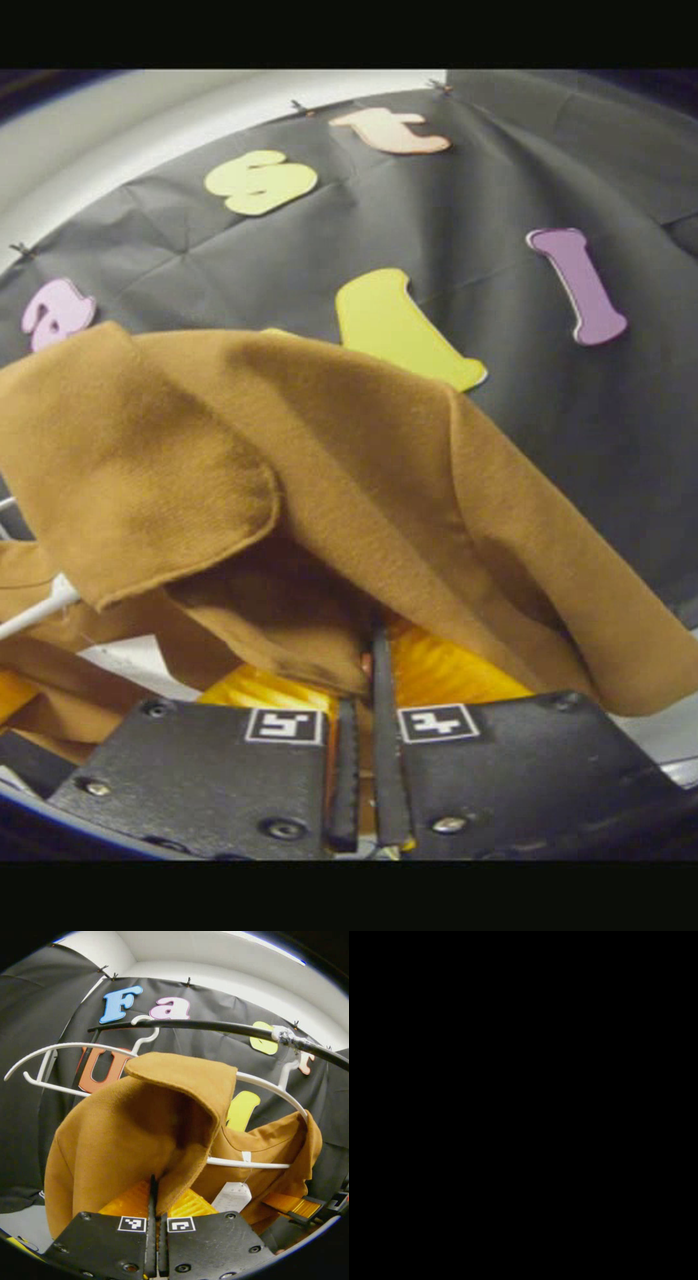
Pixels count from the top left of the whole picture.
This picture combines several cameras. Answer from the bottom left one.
> Which is closer: point <34, 1141>, point <155, 1143>?
[A] point <34, 1141> [B] point <155, 1143>
B
> What is the direct line distance between the white tag at <231, 1197> and the brown garment at <123, 1134>?
[A] 0.304 m [B] 0.139 m
B
> What is the direct line distance between the dark rail at <239, 1030> and point <81, 1086>?
[A] 0.707 m [B] 0.366 m [C] 1.364 m [D] 2.634 m
A
> camera to the white tag at <231, 1197> distance pls
[A] 0.133 m [B] 0.275 m [C] 0.395 m [D] 0.192 m
A
> What is the distance between the camera and point <170, 1158>?
[A] 0.112 m [B] 0.208 m
A
